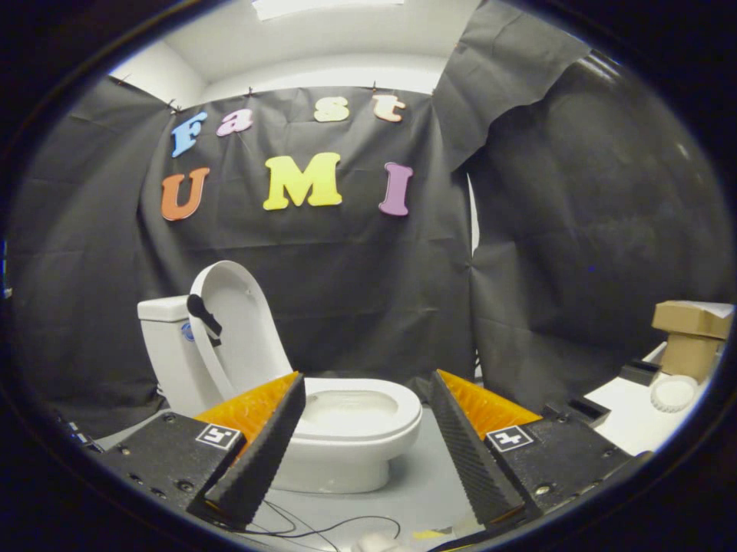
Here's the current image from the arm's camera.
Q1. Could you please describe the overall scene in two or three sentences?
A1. A two-fingered gripper with orange and black fingers faces a white toilet with its lid raised. Black sheets cover the walls behind it, and colourful letters on them spell "Fast UMI". Some cables lie on the grey floor, and brown boxes can be seen at the right.

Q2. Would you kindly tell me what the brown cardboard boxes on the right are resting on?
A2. The brown boxes are resting on a white surface.

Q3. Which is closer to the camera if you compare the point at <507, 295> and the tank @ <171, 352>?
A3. the tank @ <171, 352>

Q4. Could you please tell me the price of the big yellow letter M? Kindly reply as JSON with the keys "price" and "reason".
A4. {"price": null, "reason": "The price cannot be told from the photo."}

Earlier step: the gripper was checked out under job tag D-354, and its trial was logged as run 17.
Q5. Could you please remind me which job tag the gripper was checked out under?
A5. Job tag D-354.

